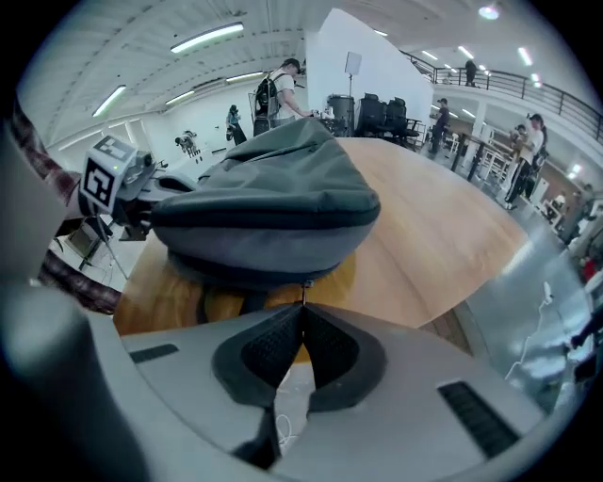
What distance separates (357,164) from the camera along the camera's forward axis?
0.455 m

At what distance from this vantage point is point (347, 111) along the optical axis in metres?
2.394

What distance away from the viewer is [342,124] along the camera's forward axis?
1508 millimetres
